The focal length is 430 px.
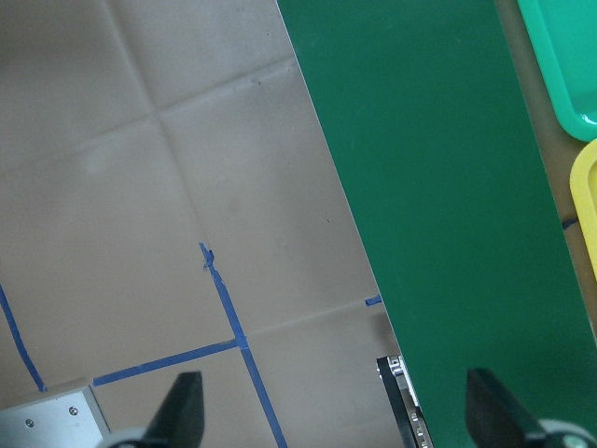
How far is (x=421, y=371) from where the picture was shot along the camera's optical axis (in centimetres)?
36.1

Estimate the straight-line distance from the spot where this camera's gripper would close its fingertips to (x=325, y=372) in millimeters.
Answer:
308

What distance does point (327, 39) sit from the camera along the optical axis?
0.33m

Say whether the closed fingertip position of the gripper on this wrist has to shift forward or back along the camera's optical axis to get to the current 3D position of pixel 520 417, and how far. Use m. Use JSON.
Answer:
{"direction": "back", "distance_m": 0.047}

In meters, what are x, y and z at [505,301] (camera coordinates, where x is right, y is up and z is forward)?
(0.161, -0.065, 0.345)

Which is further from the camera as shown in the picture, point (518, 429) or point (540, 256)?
point (540, 256)

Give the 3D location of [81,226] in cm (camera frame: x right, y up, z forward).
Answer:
(-23.7, -0.6, 45.8)

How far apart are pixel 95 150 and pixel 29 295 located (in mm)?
185

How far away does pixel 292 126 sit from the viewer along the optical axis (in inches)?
16.25

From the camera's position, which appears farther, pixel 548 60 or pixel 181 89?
pixel 181 89

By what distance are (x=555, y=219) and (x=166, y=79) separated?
0.37 metres

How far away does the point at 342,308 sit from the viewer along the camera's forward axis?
0.44 metres

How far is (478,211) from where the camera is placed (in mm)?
336

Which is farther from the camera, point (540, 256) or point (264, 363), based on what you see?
point (264, 363)

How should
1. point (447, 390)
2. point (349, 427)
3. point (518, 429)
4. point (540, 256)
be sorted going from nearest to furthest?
point (518, 429) < point (540, 256) < point (447, 390) < point (349, 427)

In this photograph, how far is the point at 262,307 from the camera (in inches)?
17.63

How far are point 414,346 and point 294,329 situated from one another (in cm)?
13.6

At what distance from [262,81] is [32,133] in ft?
0.82

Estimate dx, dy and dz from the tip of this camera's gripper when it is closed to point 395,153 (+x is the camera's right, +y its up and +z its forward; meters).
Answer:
(0.061, 0.113, 0.176)

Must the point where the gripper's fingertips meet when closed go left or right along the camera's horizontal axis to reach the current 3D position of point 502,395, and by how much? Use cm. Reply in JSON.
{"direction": "right", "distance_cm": 4.7}

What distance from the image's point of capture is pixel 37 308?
48.1cm

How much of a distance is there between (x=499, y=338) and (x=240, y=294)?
0.25 m

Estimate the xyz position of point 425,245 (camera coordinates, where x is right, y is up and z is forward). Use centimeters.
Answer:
(9.7, -2.0, 34.4)

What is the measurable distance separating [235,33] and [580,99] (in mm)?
316

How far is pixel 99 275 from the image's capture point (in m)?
0.47

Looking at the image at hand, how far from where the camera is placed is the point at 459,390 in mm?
361

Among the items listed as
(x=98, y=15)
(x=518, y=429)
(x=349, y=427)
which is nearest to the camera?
(x=518, y=429)
